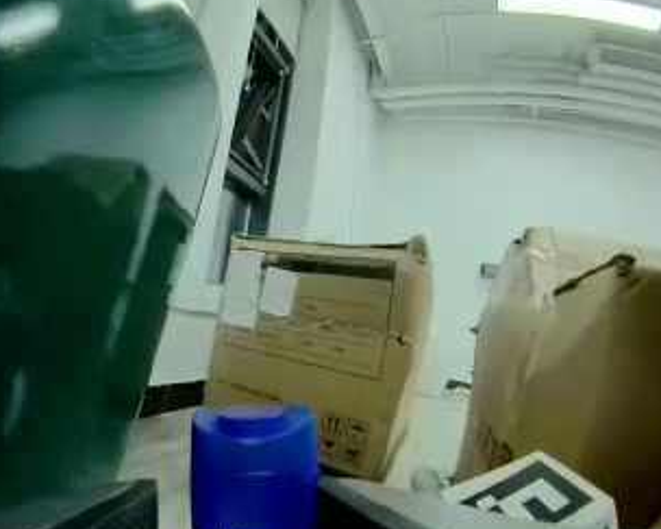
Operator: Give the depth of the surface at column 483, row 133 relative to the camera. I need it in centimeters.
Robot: Roughly 324.5 cm from the viewpoint.
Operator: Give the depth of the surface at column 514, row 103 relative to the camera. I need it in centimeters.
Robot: Roughly 290.3 cm from the viewpoint.
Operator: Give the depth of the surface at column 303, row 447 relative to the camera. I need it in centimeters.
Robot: Roughly 11.3 cm from the viewpoint.
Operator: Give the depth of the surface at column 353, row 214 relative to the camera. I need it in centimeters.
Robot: Roughly 266.5 cm from the viewpoint.
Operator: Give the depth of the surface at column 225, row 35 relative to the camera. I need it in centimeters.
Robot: Roughly 112.0 cm from the viewpoint.
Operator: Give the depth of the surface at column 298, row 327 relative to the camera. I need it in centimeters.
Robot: Roughly 70.3 cm from the viewpoint.
